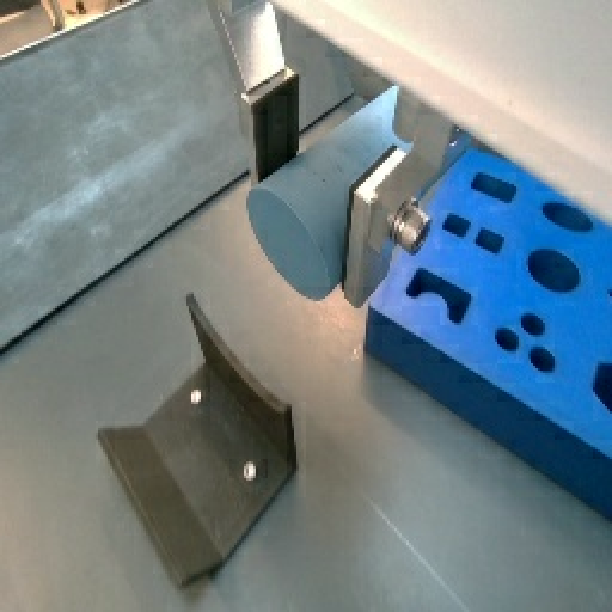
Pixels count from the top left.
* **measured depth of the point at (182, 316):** 0.399 metres
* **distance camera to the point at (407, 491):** 0.291 metres
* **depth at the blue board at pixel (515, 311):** 0.310 metres
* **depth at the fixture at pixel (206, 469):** 0.304 metres
